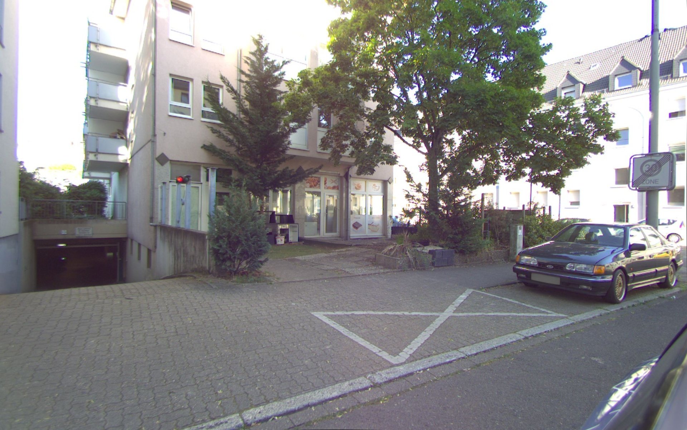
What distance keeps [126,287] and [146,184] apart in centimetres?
579

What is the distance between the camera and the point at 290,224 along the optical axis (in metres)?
15.7

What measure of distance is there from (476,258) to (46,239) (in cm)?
2194

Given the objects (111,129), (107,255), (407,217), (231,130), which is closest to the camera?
(231,130)

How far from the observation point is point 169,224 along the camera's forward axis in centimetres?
1145

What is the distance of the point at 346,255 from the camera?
34.4 ft

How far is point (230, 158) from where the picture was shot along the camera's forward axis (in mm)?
12015

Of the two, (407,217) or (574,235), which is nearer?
(574,235)

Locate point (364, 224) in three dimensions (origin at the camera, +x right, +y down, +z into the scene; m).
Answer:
(1.37, 0.71, 19.10)

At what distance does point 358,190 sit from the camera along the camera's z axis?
18836 mm

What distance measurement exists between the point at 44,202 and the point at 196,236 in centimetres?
1502

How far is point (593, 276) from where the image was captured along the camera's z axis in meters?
6.09

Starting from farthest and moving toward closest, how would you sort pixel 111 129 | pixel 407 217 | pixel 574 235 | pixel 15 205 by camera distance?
pixel 111 129, pixel 407 217, pixel 15 205, pixel 574 235

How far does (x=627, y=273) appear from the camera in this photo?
6.56m

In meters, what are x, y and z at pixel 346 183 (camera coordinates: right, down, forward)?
(0.38, -1.35, 18.02)

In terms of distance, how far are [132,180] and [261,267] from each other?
42.4 ft

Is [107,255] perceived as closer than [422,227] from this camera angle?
No

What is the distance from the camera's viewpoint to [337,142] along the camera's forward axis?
13.4 m

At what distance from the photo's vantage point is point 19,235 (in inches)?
553

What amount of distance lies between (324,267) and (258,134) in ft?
18.9

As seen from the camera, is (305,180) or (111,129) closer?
(305,180)

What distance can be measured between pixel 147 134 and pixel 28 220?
6.94 m

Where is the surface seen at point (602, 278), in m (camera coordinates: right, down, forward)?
(4.50, 1.11, 6.07)
